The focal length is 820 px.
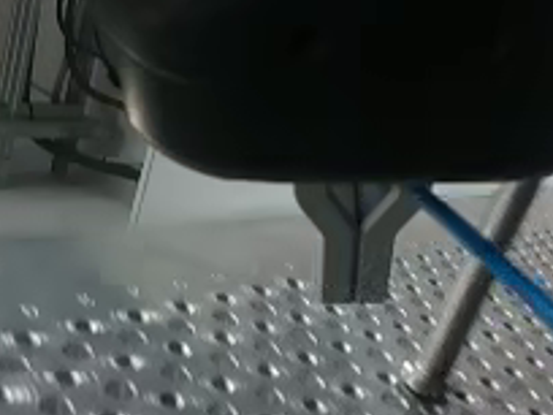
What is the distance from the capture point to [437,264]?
395 millimetres

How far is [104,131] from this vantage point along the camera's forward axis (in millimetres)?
2108

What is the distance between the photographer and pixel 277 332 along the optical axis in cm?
28.0

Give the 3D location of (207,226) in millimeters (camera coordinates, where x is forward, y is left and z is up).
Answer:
(351, 29, -8)

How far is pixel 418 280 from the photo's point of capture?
369 millimetres

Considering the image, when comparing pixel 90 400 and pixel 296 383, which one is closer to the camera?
pixel 90 400

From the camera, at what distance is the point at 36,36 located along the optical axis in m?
1.963

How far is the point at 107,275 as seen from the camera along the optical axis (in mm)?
279

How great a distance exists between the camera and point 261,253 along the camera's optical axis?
341 millimetres

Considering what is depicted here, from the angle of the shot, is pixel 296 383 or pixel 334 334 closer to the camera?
pixel 296 383

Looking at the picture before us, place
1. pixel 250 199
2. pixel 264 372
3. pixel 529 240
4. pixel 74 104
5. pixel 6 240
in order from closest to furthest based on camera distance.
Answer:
pixel 264 372 < pixel 6 240 < pixel 529 240 < pixel 250 199 < pixel 74 104

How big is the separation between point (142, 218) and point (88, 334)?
1.556 metres

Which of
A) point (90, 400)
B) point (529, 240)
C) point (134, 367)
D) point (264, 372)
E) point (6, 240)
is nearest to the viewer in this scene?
point (90, 400)

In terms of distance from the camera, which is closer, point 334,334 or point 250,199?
point 334,334

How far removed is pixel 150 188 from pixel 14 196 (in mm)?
396

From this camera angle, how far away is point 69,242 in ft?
0.964

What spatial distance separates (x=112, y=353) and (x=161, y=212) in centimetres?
151.2

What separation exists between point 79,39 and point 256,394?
6.217 ft

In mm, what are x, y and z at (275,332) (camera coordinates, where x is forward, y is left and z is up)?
(279, 0, -43)

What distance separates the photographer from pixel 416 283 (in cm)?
36.2

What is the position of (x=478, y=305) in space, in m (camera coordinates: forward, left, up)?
(0.258, -0.064, -0.031)
